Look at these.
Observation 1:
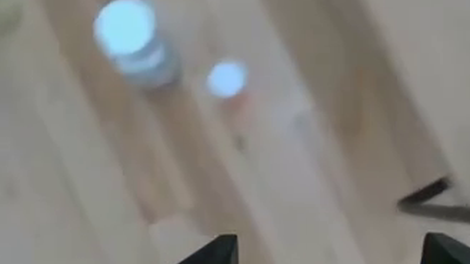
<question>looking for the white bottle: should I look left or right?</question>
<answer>Left.</answer>
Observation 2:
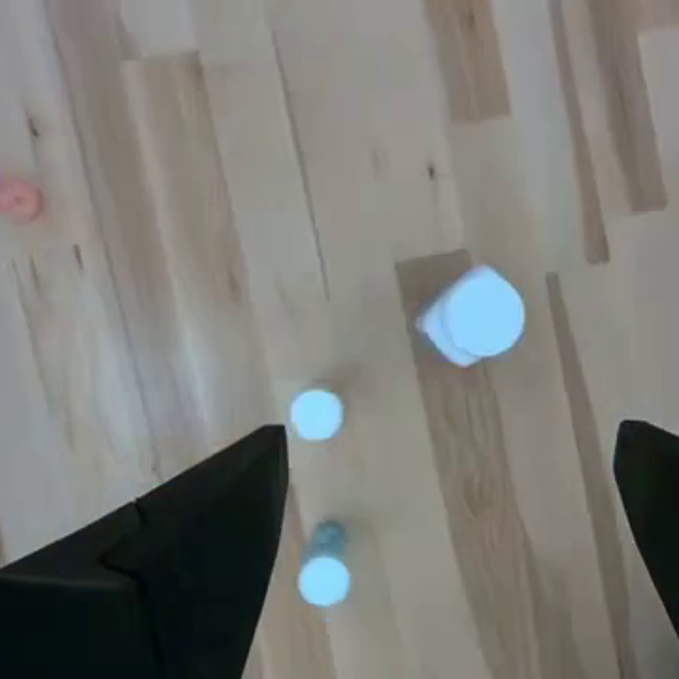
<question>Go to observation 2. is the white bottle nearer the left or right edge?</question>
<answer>Right.</answer>
